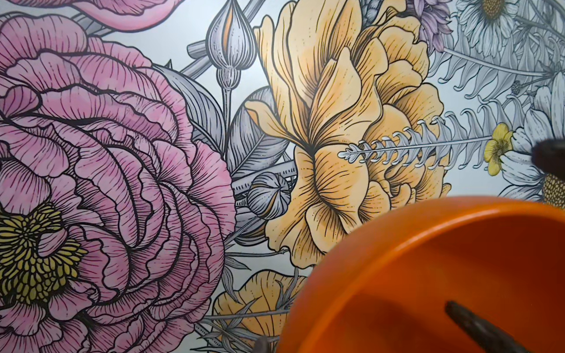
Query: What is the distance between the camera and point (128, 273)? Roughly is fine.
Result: Estimated at 29 centimeters.
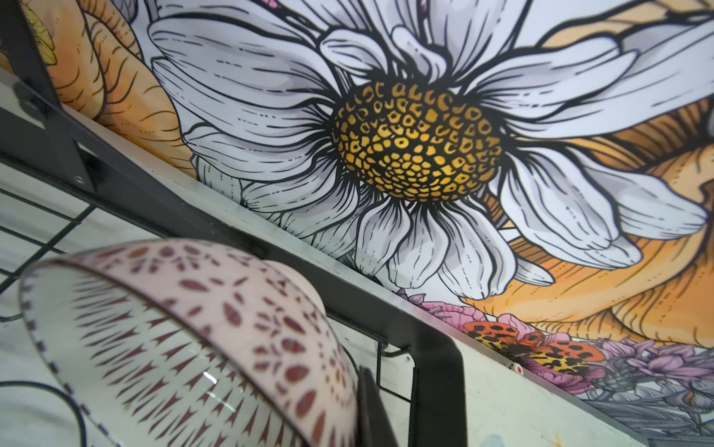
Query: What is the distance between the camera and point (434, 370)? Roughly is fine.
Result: Estimated at 19 centimeters.
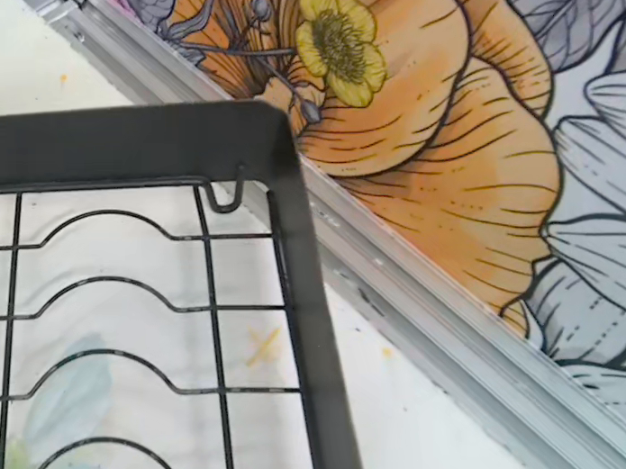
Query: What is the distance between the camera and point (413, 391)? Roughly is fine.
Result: Estimated at 29 centimeters.
